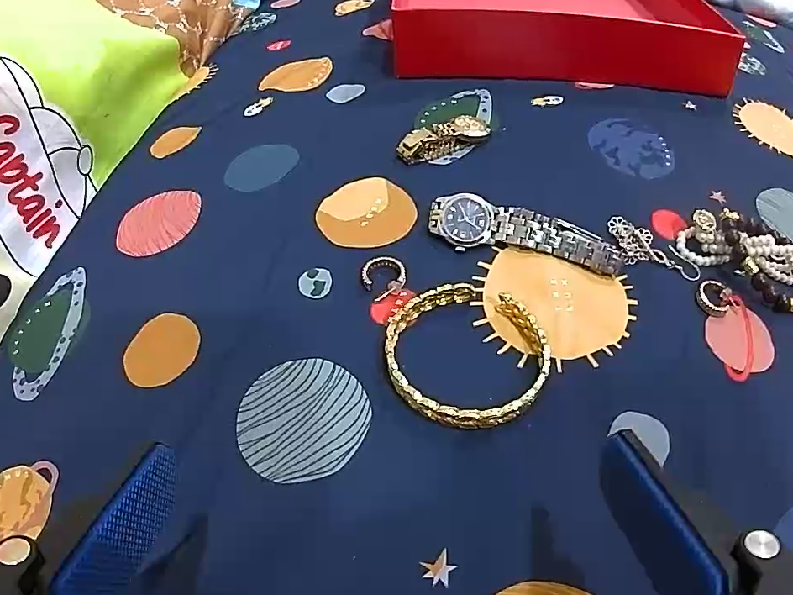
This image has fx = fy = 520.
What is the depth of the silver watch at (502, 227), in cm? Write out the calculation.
Physical size ~ 8.1 cm
Opposite edges: (429, 216), (615, 246)
Size in the image = sqrt((615 - 429)**2 + (246 - 216)**2) = 188 px
Distance from the camera = focal length * physical size / size in the image = 520 * 8.1 / 188 = 22.4 cm
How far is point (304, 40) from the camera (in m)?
0.38
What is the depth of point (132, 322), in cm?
20.4
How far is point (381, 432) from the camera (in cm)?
16.7
